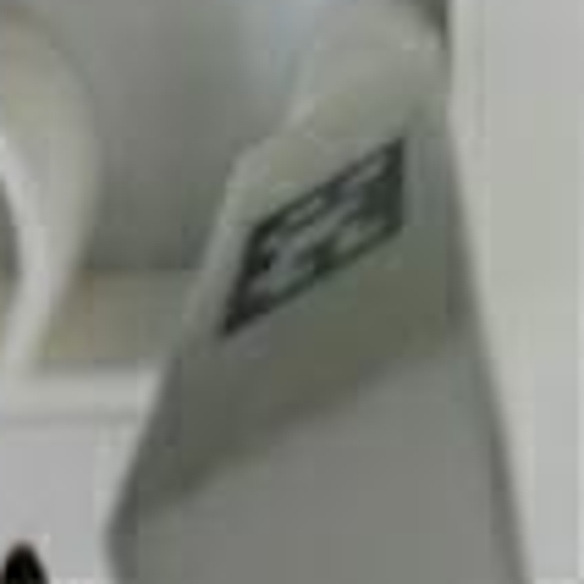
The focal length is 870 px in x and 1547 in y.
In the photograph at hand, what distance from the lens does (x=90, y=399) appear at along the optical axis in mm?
150

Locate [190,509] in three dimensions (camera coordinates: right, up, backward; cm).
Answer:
(-0.9, -1.0, -7.6)

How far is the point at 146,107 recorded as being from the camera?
0.544 ft

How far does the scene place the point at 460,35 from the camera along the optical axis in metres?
0.129

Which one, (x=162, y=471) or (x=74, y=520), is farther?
(x=74, y=520)

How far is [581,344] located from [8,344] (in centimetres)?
9.4

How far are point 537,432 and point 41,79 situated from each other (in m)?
0.093

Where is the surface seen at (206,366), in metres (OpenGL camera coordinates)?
(-0.009, -0.004, -0.091)

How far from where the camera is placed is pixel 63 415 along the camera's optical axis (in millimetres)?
151

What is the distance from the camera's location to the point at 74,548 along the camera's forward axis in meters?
0.154

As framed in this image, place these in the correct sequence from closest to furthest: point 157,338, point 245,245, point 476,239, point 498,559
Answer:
point 498,559 → point 245,245 → point 476,239 → point 157,338

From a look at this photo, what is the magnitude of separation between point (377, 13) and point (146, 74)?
0.147 ft

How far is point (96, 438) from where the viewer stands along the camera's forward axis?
15.1 cm

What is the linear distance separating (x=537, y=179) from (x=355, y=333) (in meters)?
0.061

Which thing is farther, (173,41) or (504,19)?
(173,41)

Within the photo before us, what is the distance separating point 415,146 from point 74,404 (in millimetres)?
70

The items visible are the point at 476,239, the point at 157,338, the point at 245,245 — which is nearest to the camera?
the point at 245,245

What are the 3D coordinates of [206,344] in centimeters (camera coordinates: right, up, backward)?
(-0.9, -0.3, -9.5)

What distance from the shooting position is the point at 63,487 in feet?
0.501

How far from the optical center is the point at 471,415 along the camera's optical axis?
0.072m

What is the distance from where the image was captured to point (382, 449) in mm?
74

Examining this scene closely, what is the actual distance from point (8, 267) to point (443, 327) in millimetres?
119
